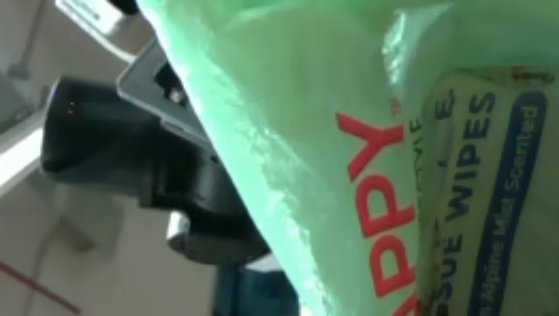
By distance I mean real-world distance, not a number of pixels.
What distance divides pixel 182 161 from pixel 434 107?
0.319m

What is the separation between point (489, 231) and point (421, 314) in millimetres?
23

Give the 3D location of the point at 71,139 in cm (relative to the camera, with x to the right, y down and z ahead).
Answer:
(-10.6, -1.1, 38.4)

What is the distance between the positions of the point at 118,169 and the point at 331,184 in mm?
330

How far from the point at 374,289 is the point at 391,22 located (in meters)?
0.031

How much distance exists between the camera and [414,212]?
0.250 ft

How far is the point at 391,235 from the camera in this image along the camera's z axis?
7.6cm

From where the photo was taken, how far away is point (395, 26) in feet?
0.260

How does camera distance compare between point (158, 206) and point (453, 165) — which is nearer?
point (453, 165)

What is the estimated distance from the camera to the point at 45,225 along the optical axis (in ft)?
10.914

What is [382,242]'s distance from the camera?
7.6 cm

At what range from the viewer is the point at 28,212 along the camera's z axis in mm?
3261

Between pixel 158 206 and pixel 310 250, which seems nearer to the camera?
pixel 310 250

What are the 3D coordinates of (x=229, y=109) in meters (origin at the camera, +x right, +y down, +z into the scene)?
(-0.005, -0.006, 0.082)

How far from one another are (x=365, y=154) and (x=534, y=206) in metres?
0.034

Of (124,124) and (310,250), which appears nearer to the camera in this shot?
(310,250)

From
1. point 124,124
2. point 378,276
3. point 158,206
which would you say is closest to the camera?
point 378,276

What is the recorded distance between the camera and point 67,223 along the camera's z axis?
11.115 ft

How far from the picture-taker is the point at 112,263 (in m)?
3.497

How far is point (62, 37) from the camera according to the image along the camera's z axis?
10.605ft

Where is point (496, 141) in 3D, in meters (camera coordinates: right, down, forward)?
(0.029, -0.002, 0.090)

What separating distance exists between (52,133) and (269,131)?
1.068ft

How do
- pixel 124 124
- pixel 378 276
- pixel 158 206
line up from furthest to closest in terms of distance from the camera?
pixel 158 206, pixel 124 124, pixel 378 276
